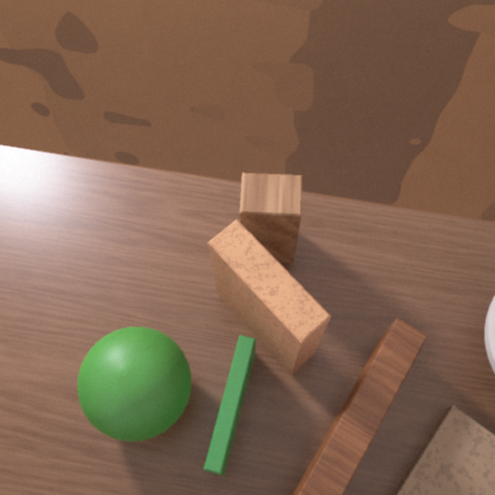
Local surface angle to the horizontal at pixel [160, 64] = 90 degrees
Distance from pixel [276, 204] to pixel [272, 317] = 60 millimetres
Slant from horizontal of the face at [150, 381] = 25 degrees
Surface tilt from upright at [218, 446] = 89 degrees
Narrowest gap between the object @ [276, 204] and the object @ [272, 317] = 9 millimetres
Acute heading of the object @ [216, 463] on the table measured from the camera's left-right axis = 76 degrees
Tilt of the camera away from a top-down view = 22 degrees
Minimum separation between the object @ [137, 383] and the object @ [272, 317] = 38 millimetres
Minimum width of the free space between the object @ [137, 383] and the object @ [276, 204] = 66 millimetres
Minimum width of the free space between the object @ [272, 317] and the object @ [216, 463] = 6 millimetres
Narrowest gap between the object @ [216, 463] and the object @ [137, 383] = 17 millimetres
